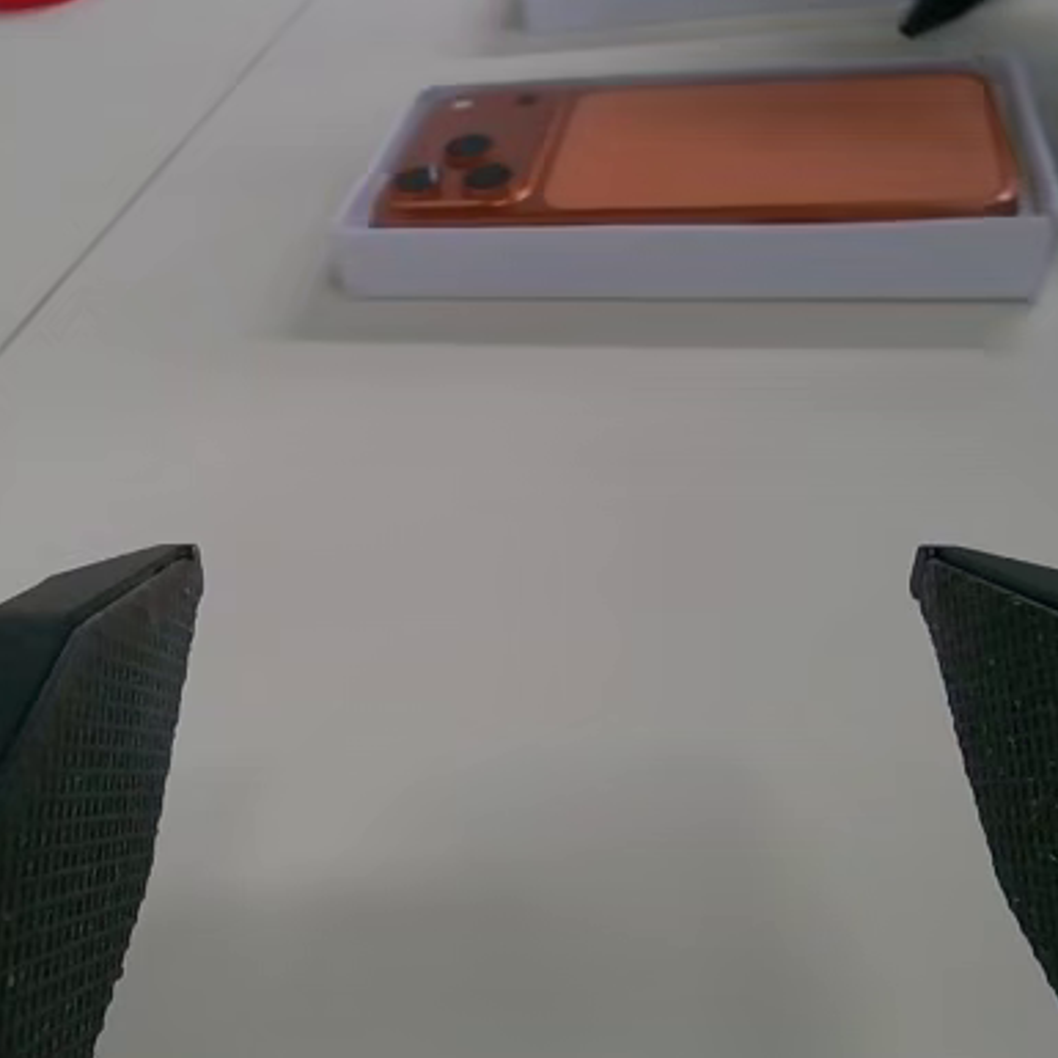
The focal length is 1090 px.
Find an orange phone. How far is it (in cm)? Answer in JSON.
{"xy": [680, 125], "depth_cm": 29.1}
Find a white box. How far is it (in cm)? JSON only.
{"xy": [985, 259], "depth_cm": 23.9}
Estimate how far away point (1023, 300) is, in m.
0.24
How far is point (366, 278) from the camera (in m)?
0.29
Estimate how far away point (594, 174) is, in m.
0.28
